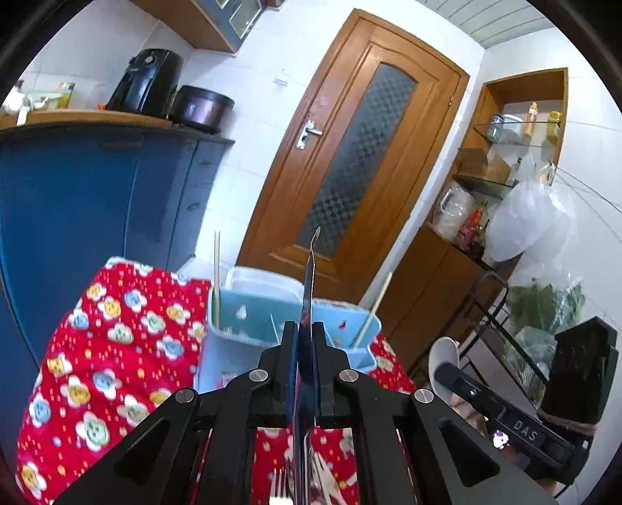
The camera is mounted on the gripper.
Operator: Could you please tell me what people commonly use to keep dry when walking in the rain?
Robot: An umbrella or raincoat
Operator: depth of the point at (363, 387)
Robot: 7.4 cm
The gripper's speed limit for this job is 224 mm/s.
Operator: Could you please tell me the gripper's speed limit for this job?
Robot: The gripper's speed limit for this job is 224 mm/s.
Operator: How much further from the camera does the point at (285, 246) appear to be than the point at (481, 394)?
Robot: 134.6 cm
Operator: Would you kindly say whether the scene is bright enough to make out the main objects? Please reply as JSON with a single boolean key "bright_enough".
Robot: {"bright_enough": true}
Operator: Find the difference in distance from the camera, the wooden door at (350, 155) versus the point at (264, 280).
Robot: 85.9 cm
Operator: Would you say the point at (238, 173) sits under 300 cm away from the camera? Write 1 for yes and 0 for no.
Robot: 1
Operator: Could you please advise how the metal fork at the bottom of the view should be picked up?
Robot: By the handle, avoiding the tines
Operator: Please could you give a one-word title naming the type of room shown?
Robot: Kitchen
